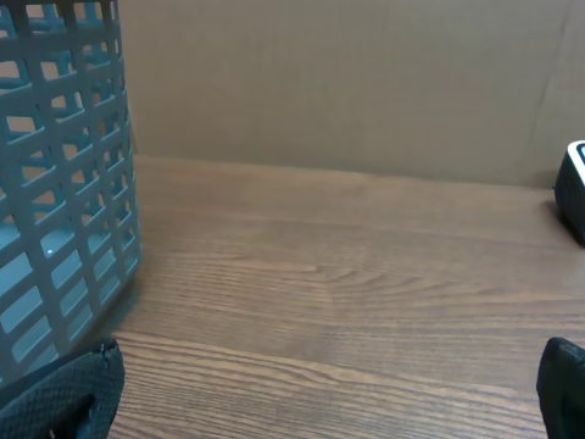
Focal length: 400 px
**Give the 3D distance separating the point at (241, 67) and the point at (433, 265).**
~412 mm

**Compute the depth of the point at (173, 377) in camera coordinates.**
~298 mm

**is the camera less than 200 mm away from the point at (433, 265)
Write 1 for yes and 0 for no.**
0

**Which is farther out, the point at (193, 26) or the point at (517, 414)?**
The point at (193, 26)

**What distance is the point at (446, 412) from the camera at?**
~261 mm

